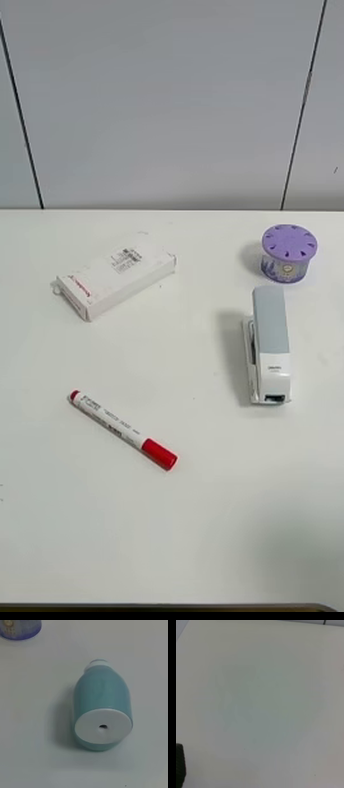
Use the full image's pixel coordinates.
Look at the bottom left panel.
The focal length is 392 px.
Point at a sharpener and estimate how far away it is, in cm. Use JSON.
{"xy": [103, 706], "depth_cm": 37.8}
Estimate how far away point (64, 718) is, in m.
0.481
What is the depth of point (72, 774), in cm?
43.3
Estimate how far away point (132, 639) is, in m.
0.583
